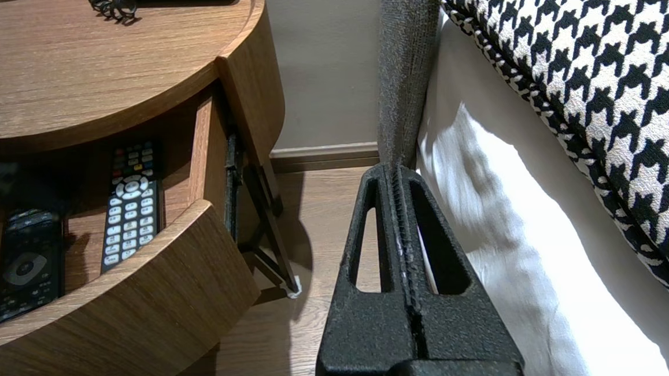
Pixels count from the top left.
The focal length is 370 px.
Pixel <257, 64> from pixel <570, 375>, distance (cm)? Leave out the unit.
38
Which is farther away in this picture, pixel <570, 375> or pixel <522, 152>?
pixel <522, 152>
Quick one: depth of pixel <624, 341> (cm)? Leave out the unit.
20
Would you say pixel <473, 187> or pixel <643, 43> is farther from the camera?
pixel <473, 187>
